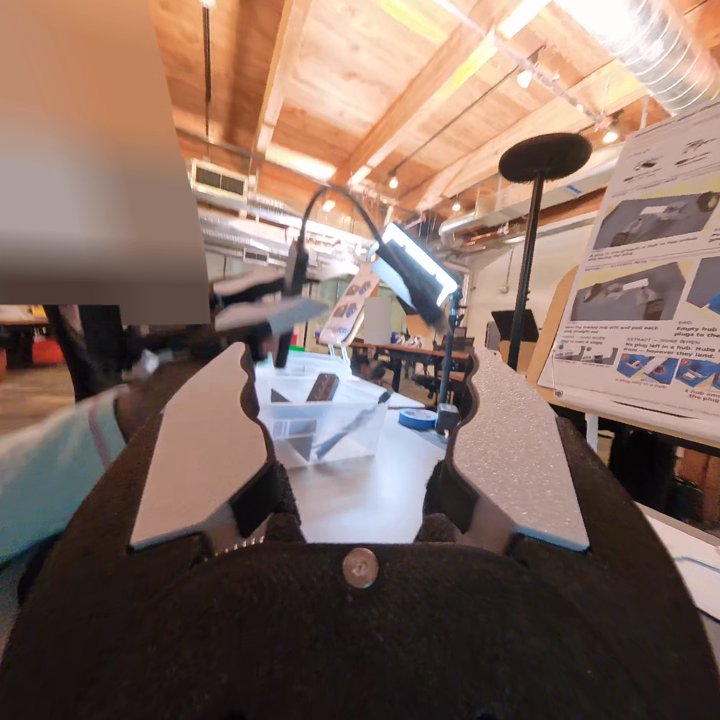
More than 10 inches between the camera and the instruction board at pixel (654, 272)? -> Yep
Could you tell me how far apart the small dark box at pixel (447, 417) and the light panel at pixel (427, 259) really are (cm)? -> approx 45.6 centimetres
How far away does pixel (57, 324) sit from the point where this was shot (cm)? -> Pixel (57, 324) sits about 76.1 centimetres away.
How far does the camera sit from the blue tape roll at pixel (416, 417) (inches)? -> It's about 28.7 inches away.
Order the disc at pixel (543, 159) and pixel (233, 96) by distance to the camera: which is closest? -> The disc at pixel (543, 159) is nearer the lens.
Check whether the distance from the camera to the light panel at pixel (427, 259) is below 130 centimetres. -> Yep
